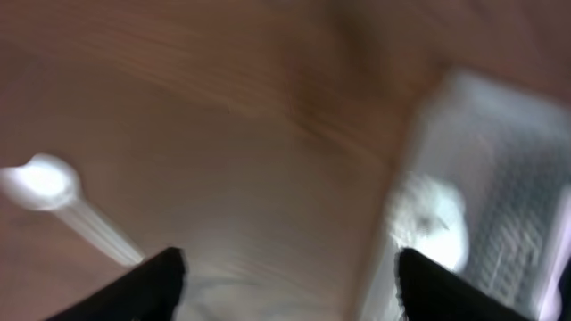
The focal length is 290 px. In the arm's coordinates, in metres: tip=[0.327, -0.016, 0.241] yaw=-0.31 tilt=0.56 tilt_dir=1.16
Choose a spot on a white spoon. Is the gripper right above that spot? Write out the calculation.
White spoon: pixel (40, 184)
Spot straight below the gripper: (272, 209)
Gap right in the image ≈ -0.271 m
Gap up in the image ≈ 0.027 m
Image right, in the arm's axes = (cos(yaw), sin(yaw)) = (cos(-0.31), sin(-0.31)) = (0.952, -0.305)
Image up, in the arm's axes = (-sin(yaw), cos(yaw)) = (0.305, 0.952)
Move = gap right × image right + gap up × image up = -0.271 × (0.952, -0.305) + 0.027 × (0.305, 0.952) = (-0.250, 0.108) m
Goal = tip + move = (0.327, -0.016) + (-0.250, 0.108) = (0.077, 0.092) m
Length of the move = √((-0.250)² + 0.108²) = 0.272 m
Lined up (within 0.02 m)? 0.272 ≥ 0.02, so no
